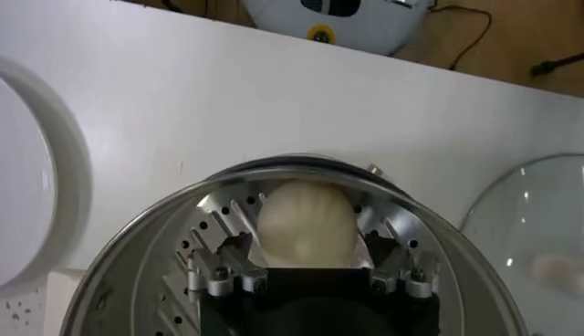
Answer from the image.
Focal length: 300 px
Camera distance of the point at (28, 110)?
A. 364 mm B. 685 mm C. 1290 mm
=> A. 364 mm
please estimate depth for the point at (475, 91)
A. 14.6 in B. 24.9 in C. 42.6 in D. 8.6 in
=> A. 14.6 in
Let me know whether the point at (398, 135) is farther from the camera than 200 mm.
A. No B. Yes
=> B. Yes
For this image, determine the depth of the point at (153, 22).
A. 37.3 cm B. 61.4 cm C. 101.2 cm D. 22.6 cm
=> A. 37.3 cm
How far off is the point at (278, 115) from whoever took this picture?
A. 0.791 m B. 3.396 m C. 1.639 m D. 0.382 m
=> D. 0.382 m
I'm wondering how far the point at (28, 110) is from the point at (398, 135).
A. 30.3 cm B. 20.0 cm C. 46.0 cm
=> C. 46.0 cm
